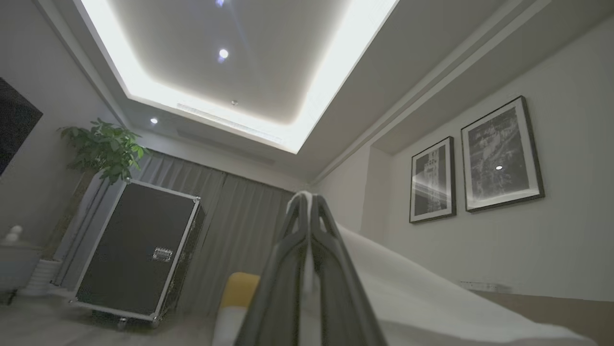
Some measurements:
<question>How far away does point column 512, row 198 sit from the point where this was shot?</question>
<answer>118 centimetres</answer>
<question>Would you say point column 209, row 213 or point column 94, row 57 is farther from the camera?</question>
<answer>point column 209, row 213</answer>
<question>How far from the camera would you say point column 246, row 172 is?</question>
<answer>387 centimetres</answer>
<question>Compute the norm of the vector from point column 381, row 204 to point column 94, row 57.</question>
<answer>322 centimetres</answer>
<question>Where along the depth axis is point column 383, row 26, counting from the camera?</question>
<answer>156 centimetres</answer>
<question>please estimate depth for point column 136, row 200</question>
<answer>227 centimetres</answer>
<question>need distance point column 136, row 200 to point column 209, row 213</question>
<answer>131 centimetres</answer>
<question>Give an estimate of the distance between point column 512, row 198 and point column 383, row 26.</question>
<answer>132 centimetres</answer>
